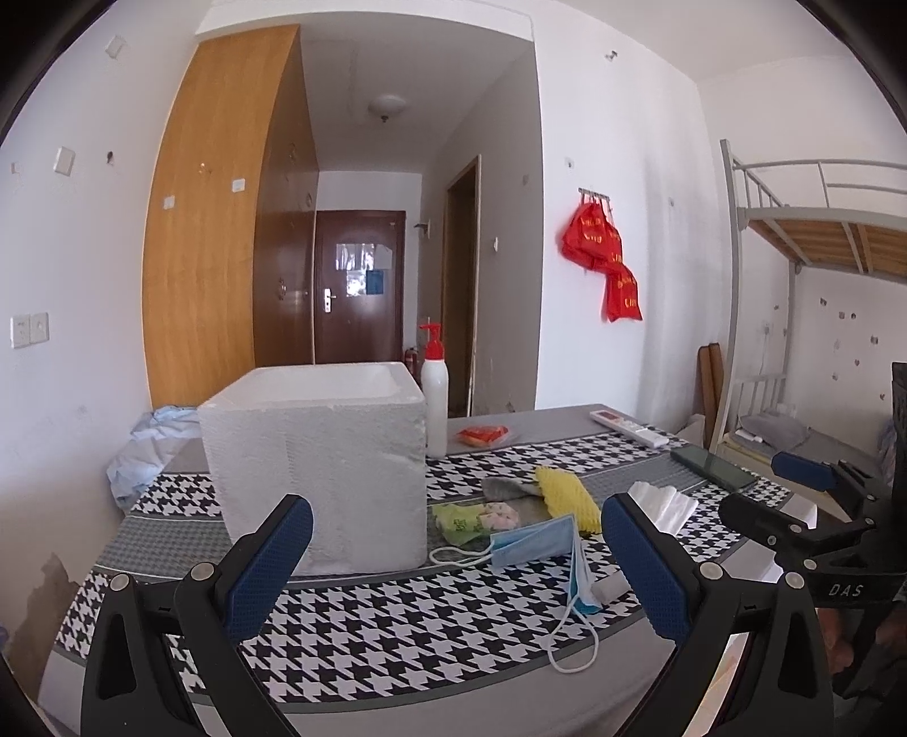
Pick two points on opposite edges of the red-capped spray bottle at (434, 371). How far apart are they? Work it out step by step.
Actual size ≈ 19.9 cm
Opposite edges: (434, 323), (435, 457)
Size in pixels = √((435 − 434)² + (457 − 323)²) = 134 px
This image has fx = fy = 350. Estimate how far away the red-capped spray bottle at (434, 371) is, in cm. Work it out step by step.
Depth = focal length × actual size ÷ size in pixels = 350 × 19.9 ÷ 134 = 52.0 cm
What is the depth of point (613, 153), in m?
1.44
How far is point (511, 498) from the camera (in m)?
0.41
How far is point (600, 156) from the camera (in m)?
1.42
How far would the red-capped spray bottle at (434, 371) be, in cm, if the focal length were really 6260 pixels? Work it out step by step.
Depth = focal length × actual size ÷ size in pixels = 6260 × 19.9 ÷ 134 = 929.7 cm
